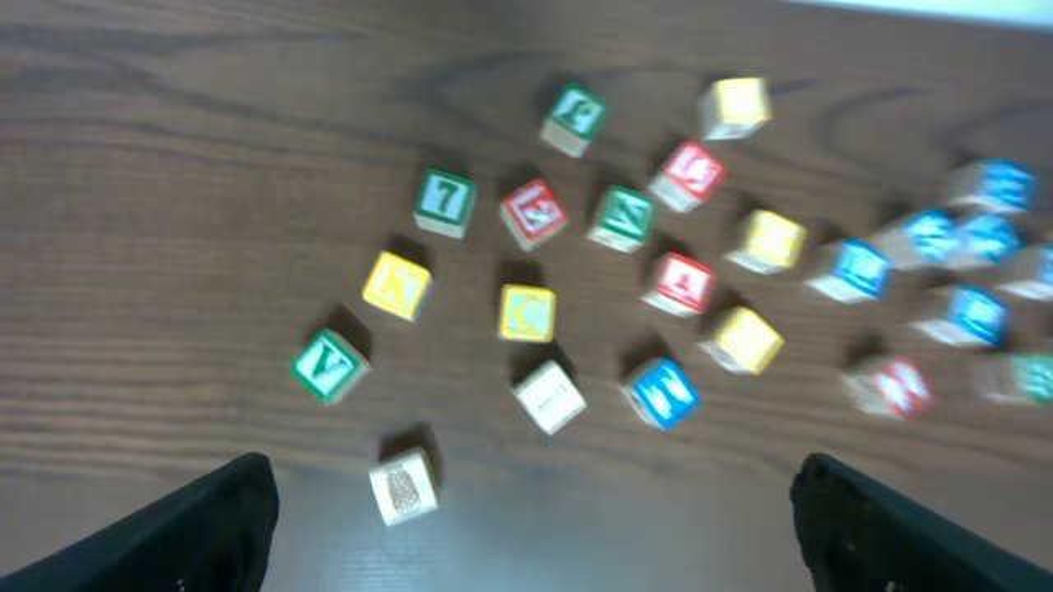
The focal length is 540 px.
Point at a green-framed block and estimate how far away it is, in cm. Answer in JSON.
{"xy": [331, 367], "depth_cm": 29.9}
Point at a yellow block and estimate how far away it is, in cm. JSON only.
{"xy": [528, 303], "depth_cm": 31.7}
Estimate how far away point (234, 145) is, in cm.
33.8
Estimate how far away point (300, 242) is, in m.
0.34
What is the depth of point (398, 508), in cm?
29.4
